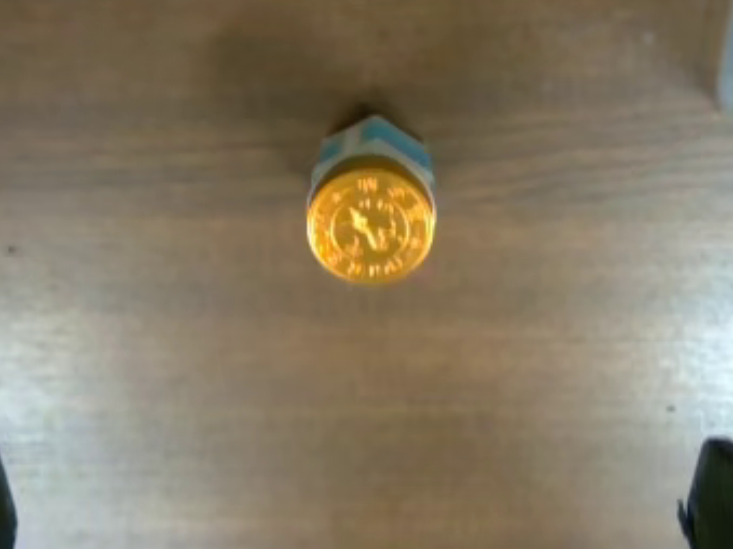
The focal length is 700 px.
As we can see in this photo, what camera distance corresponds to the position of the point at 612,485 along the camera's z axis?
0.327 m

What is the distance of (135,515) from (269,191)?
7.33 inches

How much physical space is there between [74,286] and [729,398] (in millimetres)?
280

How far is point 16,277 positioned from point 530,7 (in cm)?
22.7

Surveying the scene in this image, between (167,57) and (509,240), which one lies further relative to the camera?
(509,240)

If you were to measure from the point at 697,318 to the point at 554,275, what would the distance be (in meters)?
0.062

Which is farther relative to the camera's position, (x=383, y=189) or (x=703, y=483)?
(x=383, y=189)

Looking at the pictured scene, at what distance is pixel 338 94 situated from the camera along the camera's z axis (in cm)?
24.8

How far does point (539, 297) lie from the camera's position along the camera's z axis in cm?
28.3

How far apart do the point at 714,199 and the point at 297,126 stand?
157 mm

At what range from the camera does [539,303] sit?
28.5 cm

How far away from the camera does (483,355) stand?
297mm

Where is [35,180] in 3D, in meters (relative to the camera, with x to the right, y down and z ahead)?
(-0.128, -0.037, 0.268)

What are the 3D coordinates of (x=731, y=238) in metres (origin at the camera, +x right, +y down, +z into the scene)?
(0.140, -0.014, 0.268)

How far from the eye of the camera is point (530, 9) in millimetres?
232

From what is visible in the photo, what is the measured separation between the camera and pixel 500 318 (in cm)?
28.9

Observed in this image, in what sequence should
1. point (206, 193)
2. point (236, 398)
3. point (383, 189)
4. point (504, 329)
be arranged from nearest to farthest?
point (383, 189)
point (206, 193)
point (504, 329)
point (236, 398)

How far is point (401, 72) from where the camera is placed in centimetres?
24.4

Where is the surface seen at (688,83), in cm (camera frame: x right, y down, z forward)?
(11.2, -6.7, 24.2)

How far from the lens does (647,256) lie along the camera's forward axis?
0.895 feet

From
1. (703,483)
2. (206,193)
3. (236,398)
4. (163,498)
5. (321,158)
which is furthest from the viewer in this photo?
(163,498)

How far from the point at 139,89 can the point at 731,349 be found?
0.255 meters

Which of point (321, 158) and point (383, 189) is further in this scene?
point (321, 158)
